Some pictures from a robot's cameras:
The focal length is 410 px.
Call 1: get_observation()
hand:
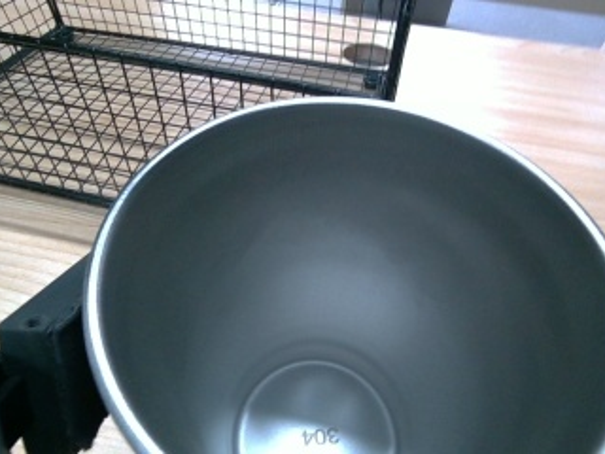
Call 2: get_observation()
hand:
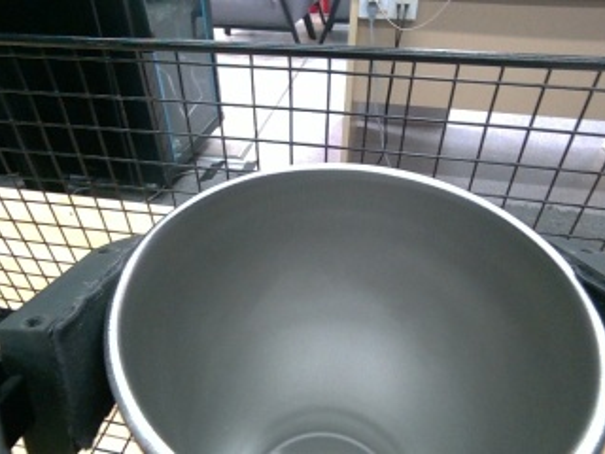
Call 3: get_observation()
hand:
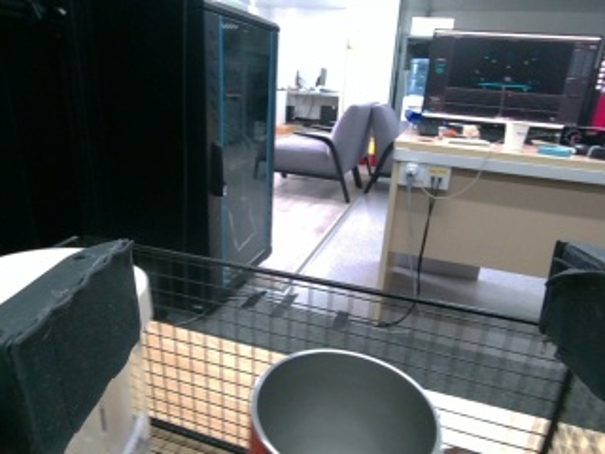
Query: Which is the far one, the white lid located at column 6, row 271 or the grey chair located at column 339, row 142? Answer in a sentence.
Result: Comparing the grey chair located at column 339, row 142 and the white lid located at column 6, row 271, the more distant object is the grey chair.
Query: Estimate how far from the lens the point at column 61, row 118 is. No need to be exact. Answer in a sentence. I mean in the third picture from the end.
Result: The distance between the lens and the point at column 61, row 118 is 0.31 meters.
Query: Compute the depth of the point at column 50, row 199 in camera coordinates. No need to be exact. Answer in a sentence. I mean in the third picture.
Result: Looking through the camera, the point at column 50, row 199 is about 1.31 meters away.
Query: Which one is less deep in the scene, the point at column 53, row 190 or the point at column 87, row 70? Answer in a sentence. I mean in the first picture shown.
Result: Checking the point at column 53, row 190 against the point at column 87, row 70, the one with less depth is the point at column 53, row 190.
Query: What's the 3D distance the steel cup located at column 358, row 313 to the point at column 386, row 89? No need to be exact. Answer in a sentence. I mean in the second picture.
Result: The estimated distance from the point at column 386, row 89 to the steel cup located at column 358, row 313 is 1.36 meters.
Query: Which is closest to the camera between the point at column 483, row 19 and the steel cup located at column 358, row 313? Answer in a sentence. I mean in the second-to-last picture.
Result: In the depth comparison of the point at column 483, row 19 and the steel cup located at column 358, row 313, the closer one is the steel cup located at column 358, row 313.
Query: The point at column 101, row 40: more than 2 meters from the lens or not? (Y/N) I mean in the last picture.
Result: N
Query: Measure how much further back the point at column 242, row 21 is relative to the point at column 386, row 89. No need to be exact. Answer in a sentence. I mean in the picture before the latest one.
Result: The camera's distance to the point at column 242, row 21 is greater than its distance to the point at column 386, row 89 by 1.57 meters.
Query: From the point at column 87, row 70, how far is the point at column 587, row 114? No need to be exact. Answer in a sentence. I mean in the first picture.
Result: The actual distance between the point at column 87, row 70 and the point at column 587, row 114 is close to 0.43 meters.
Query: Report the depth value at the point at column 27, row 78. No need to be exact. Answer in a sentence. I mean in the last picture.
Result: The point at column 27, row 78 is at a depth of 1.17 meters.
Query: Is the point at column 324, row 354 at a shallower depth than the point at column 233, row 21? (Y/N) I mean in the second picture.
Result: Y
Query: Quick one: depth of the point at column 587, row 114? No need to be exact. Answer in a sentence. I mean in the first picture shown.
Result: The range from the camera to the point at column 587, row 114 is 0.34 meters.
